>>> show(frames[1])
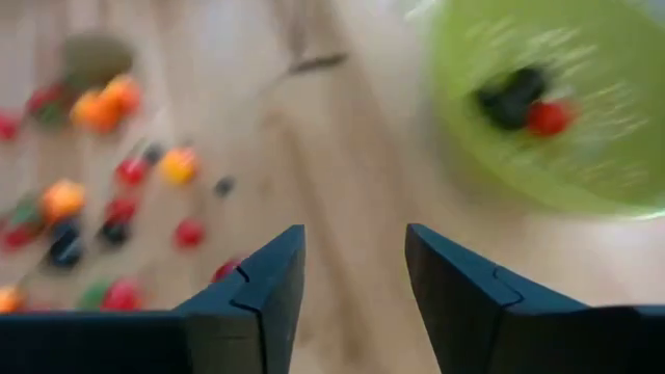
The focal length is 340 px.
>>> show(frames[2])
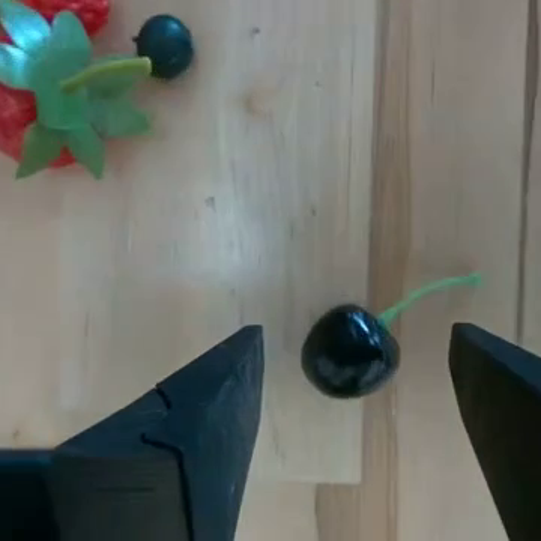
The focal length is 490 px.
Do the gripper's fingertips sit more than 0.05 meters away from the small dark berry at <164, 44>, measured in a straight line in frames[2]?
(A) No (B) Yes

(B) Yes

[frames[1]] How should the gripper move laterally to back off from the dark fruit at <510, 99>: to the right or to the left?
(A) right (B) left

(B) left

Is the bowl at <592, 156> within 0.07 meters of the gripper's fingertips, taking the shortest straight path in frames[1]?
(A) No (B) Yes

(A) No

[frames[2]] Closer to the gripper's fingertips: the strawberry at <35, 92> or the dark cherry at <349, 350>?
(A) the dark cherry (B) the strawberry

(A) the dark cherry

